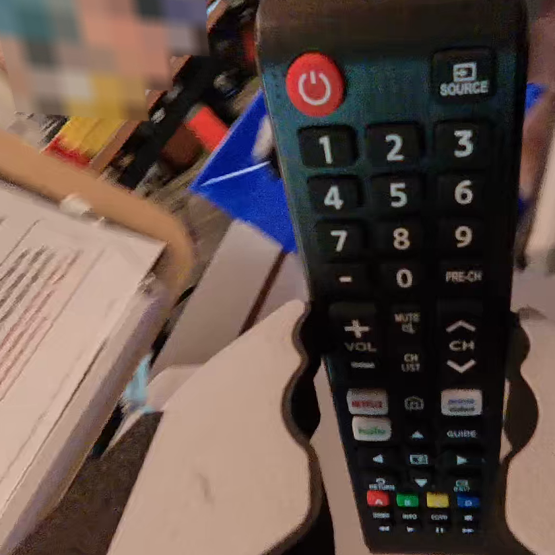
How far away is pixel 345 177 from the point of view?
0.338 ft

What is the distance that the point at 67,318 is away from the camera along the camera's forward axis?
38.7cm

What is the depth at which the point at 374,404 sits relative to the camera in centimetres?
12.7

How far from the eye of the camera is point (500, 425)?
12.1 centimetres

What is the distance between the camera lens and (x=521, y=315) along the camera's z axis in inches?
4.30

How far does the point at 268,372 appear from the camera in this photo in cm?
10.2

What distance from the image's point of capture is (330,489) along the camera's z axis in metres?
0.29

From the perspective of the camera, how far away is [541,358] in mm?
93
